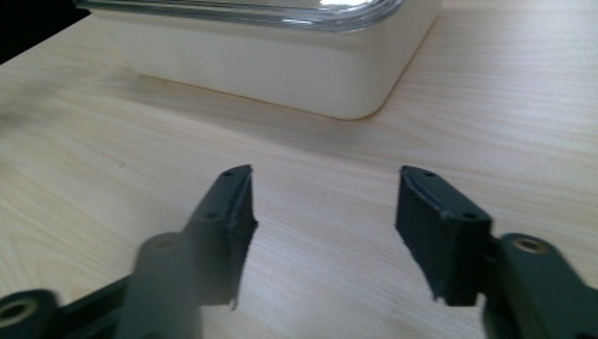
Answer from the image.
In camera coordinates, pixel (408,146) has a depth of 7 in.
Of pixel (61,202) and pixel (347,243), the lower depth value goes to pixel (347,243).
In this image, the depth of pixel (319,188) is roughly 7 in.
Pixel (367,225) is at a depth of 6 in.
